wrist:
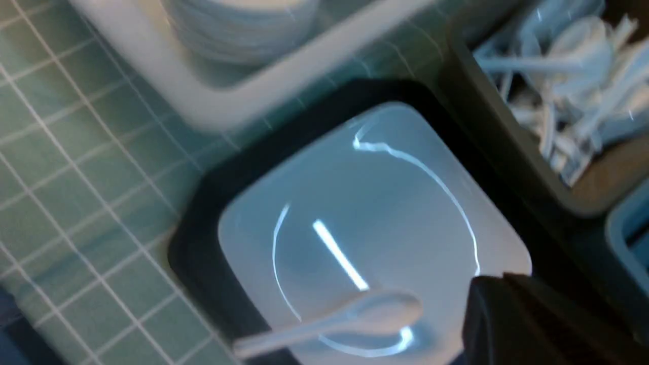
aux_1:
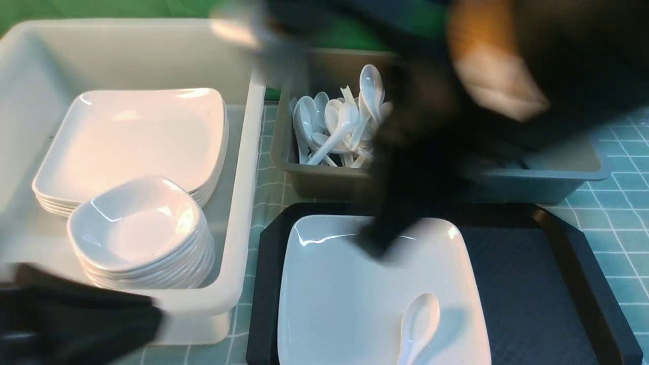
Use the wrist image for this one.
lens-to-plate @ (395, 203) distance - 443 millimetres
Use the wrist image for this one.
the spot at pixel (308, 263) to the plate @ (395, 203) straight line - 103 millimetres
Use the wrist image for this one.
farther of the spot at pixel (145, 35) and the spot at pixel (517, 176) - The spot at pixel (517, 176)
